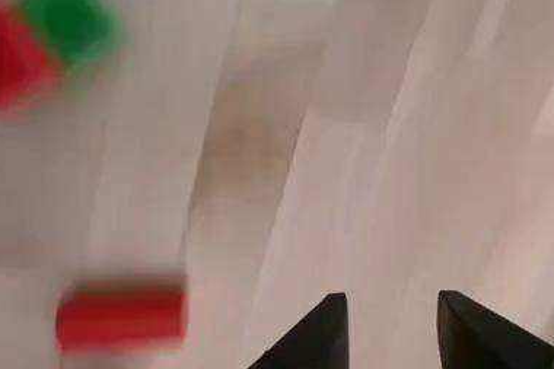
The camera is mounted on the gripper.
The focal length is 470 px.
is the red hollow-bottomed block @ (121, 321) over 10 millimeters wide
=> yes
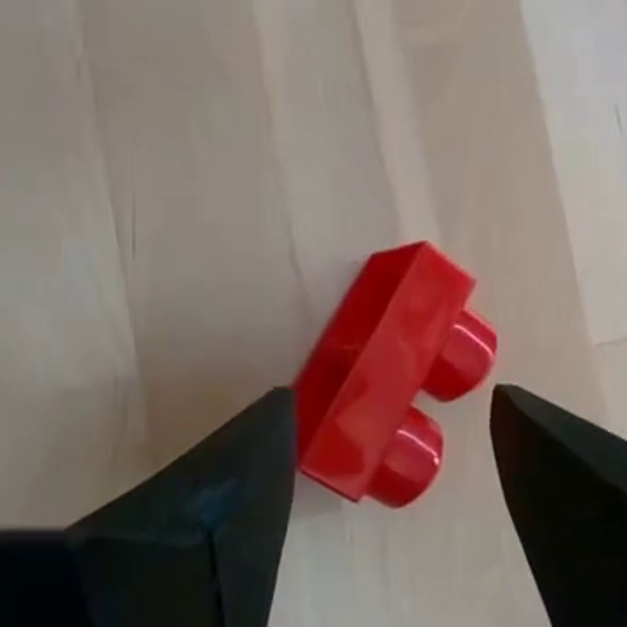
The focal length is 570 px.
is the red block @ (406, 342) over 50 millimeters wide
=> no
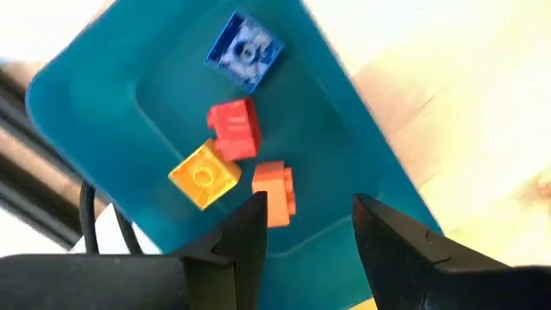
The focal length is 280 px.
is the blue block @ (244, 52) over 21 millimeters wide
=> yes
